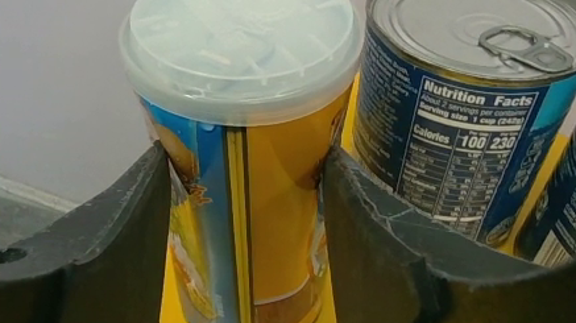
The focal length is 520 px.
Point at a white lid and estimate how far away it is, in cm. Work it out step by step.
Pixel: (237, 41)
Opposite edges: (120, 42), (361, 42)
Span in the image = 361 − 120 = 241 px
Physical span ≈ 5.9 cm
Distance from the camera = focal length × physical span / span in the image = 520 × 5.9 / 241 = 12.7 cm
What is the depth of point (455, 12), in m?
0.20
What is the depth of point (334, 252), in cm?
12.0
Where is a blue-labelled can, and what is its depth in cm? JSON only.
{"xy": [481, 50], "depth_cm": 18.4}
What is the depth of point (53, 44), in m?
0.52
